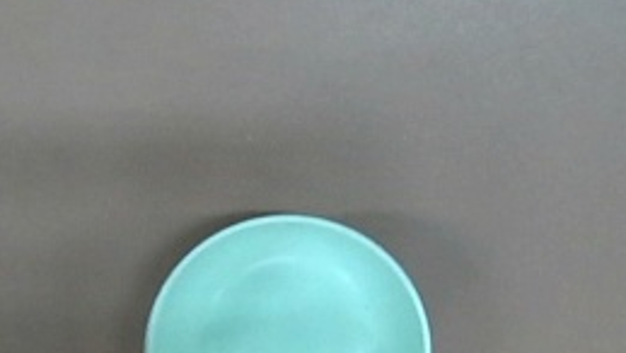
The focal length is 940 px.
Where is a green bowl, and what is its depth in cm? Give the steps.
Pixel: (288, 334)
Opposite edges: (146, 351), (429, 351)
Apparent size = 429 - 146 = 283 px
Actual size: about 13.9 cm
Distance = focal length * actual size / apparent size = 940 * 13.9 / 283 = 46.2 cm
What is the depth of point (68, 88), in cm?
45.5
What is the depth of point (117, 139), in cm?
46.2
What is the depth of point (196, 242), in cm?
47.6
